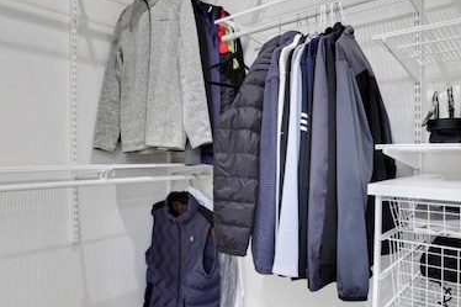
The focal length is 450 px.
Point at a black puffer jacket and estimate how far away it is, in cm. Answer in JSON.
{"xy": [240, 158], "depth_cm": 142.1}
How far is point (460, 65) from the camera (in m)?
1.47
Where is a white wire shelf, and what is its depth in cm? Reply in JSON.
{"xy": [65, 178], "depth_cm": 192.2}
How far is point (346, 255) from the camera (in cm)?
120.3
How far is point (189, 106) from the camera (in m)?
1.70
